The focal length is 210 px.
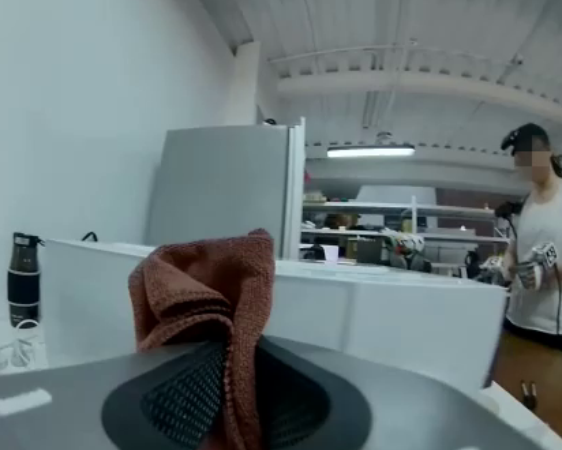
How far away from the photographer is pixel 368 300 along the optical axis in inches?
4.08

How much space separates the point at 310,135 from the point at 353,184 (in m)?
1.273

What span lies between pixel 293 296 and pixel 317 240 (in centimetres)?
358.5

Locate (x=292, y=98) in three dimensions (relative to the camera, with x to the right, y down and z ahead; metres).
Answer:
(0.184, -1.595, 2.418)

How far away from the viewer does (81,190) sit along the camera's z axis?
49.1 cm

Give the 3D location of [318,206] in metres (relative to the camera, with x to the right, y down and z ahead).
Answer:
(0.596, -0.292, 3.283)

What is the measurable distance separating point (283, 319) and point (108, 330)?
0.513 feet

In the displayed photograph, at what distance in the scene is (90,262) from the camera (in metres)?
0.142

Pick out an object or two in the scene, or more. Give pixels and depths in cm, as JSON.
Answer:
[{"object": "microwave", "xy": [386, 312], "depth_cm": 10.1}, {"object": "cloth", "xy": [213, 285], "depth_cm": 10.8}]

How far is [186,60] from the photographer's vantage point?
958mm

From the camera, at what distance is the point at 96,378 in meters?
0.040

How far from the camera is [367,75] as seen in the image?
1862 mm

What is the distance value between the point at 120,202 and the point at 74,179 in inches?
8.15

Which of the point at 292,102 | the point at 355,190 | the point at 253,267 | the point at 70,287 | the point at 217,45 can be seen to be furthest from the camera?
the point at 355,190

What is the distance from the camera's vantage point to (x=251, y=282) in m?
0.105

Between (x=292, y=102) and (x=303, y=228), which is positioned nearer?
(x=292, y=102)

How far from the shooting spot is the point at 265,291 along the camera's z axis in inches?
4.11

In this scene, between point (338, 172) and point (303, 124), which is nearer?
point (303, 124)
